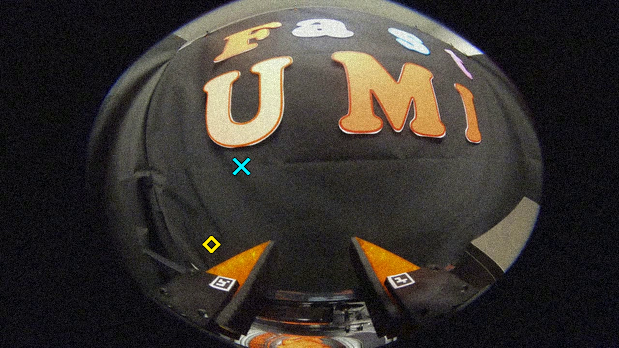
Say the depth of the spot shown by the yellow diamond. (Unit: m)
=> 0.560 m.
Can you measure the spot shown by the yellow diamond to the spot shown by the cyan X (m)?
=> 0.473 m.
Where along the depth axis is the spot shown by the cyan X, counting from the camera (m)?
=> 0.456 m.
